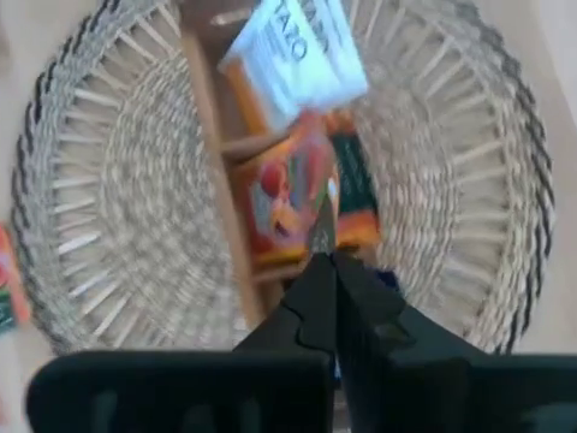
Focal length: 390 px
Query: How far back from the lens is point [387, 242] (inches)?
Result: Close to 10.6 inches.
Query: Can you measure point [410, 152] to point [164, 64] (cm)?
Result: Around 18.8 centimetres, point to point.
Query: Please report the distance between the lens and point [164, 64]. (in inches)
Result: 11.2 inches from the camera.
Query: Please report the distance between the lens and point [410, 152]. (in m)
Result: I'd estimate 0.272 metres.
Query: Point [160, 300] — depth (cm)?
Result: That's 27.2 centimetres.
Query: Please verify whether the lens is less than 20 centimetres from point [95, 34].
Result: no
